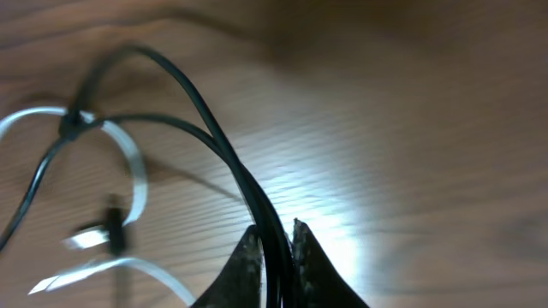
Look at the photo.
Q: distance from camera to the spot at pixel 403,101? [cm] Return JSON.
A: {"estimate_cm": 16.3}
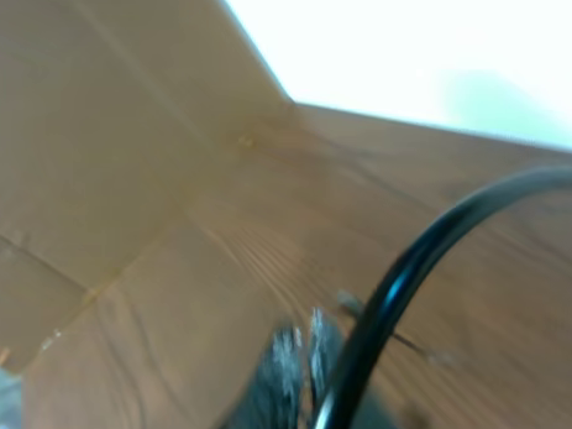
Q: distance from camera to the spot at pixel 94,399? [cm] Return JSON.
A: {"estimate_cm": 63.7}
